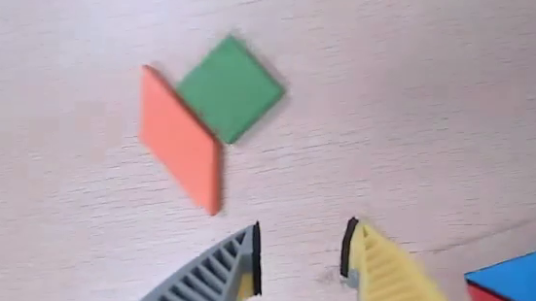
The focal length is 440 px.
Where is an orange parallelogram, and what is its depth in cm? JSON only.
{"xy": [181, 138], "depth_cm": 20.3}
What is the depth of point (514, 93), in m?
0.19
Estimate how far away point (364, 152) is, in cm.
19.8
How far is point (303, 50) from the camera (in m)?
0.20
